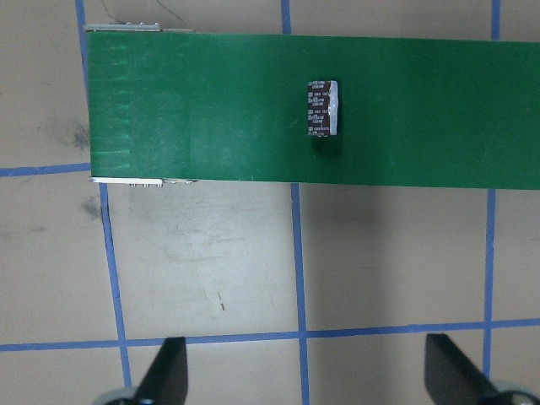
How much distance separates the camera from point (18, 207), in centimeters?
Point (18, 207) lies at roughly 49.9 centimeters from the camera.
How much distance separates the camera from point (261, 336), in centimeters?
Point (261, 336) lies at roughly 51.6 centimeters from the camera.
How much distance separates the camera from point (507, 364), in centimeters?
Point (507, 364) lies at roughly 51.4 centimeters from the camera.
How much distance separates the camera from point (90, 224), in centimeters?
Point (90, 224) lies at roughly 50.0 centimeters from the camera.
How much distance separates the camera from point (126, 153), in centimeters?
Point (126, 153) lies at roughly 41.2 centimeters from the camera.
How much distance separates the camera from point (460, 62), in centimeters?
Point (460, 62) lies at roughly 39.7 centimeters from the camera.
